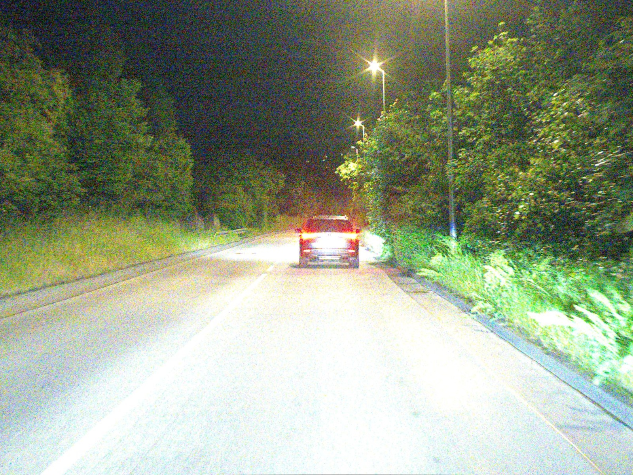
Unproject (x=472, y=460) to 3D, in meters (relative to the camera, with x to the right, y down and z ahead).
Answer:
(1.00, 1.41, 8.63)

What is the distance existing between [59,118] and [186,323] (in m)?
13.8

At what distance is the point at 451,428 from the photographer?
10.0 meters

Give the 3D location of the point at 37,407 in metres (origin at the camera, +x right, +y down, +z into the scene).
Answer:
(-2.22, 1.35, 10.87)

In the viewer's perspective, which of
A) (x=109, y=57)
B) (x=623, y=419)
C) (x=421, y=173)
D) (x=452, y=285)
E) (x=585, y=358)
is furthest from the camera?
(x=109, y=57)

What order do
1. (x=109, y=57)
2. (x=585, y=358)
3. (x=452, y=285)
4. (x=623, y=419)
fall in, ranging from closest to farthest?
(x=623, y=419) → (x=585, y=358) → (x=452, y=285) → (x=109, y=57)

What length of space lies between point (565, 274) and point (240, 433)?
790cm

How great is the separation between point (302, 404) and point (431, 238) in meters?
22.8

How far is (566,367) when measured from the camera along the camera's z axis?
12.9 meters

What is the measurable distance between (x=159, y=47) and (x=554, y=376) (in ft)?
149

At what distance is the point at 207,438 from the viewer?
9390mm

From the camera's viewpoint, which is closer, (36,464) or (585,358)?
(36,464)

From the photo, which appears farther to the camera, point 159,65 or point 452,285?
point 159,65

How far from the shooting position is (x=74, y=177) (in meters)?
35.7

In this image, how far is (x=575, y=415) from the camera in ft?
35.0

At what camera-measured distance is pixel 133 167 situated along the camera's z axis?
132 feet

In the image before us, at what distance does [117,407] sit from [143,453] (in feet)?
7.02

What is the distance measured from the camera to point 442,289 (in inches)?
1091

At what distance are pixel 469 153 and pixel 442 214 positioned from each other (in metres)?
1.45

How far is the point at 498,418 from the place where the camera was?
1051 centimetres

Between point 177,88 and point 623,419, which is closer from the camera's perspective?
point 623,419

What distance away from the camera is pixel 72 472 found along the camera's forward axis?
810cm

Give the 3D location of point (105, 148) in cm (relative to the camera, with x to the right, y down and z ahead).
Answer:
(-607, -255, 3908)
